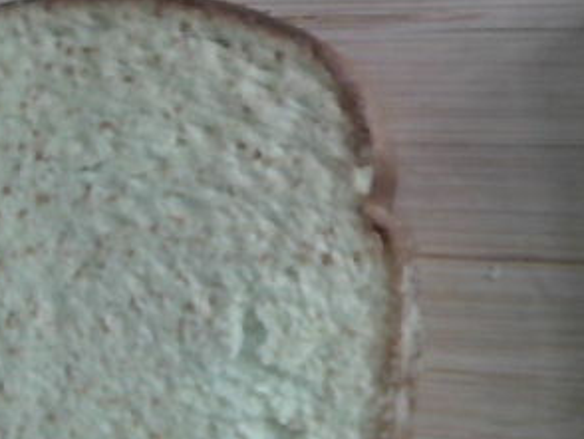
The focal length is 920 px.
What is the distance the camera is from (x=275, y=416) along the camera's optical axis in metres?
0.178

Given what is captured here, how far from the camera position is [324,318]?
173 millimetres

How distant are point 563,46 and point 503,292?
49 millimetres

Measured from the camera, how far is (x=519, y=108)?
0.174m

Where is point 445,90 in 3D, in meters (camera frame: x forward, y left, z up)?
(0.178, -0.030, 0.025)

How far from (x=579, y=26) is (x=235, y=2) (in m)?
0.071

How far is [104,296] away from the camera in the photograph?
187 mm

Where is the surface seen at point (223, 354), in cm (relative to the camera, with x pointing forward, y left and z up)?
(18.0, 1.3, -2.5)

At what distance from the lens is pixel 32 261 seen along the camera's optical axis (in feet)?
0.627

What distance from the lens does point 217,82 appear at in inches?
6.87

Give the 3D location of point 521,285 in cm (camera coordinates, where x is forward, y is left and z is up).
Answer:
(17.8, -4.5, -1.3)

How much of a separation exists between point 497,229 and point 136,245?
7.0cm

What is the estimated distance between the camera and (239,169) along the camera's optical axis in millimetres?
175

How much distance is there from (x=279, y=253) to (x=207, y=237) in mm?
14

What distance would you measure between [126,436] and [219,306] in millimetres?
33

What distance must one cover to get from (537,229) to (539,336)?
0.021 metres

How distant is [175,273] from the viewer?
0.595 ft

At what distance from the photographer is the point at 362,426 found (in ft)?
0.569
